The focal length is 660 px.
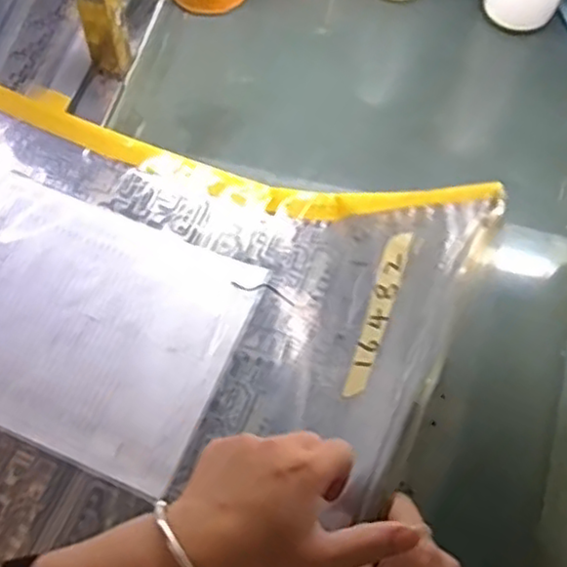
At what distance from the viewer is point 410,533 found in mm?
358

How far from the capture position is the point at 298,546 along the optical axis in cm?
34.4

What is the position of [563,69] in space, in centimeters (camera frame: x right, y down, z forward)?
(26.1, -19.7, 70.7)

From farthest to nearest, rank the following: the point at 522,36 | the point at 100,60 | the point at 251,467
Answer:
the point at 522,36 > the point at 100,60 > the point at 251,467

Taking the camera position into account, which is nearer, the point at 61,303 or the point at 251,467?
the point at 251,467

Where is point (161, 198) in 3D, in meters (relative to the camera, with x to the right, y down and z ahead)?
(-0.112, -0.075, 0.604)

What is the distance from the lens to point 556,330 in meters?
0.578

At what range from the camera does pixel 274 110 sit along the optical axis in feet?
2.680

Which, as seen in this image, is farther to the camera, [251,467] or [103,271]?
[103,271]

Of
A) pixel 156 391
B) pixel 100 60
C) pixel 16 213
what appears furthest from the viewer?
pixel 100 60

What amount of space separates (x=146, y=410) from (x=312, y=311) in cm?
15.5

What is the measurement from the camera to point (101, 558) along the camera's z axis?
1.061 feet

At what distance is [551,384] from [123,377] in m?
0.346

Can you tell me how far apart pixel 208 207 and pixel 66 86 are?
7.84 inches

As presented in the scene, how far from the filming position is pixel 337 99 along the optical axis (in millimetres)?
807

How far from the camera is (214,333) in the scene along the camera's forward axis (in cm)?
54.8

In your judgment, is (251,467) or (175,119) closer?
(251,467)

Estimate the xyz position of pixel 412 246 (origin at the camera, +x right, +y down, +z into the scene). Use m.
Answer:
(0.088, -0.023, 0.489)

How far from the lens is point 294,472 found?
14.01 inches

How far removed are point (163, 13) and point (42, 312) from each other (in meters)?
0.348

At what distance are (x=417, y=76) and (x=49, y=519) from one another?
1.955 feet

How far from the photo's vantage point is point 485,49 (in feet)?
2.452

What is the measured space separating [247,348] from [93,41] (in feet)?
1.077
